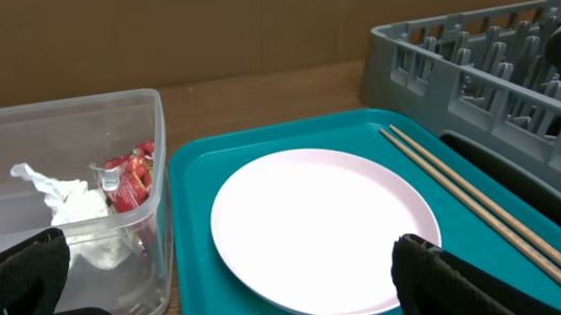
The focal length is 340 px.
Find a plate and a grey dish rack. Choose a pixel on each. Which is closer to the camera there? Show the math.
Plate: pixel (313, 214), depth ≈ 30.9 cm
Grey dish rack: pixel (459, 73), depth ≈ 34.6 cm
Comparison: 30.9 < 34.6
Closer to the camera: plate
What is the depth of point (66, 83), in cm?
58.3
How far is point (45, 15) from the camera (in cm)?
52.4
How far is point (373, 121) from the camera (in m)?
0.44
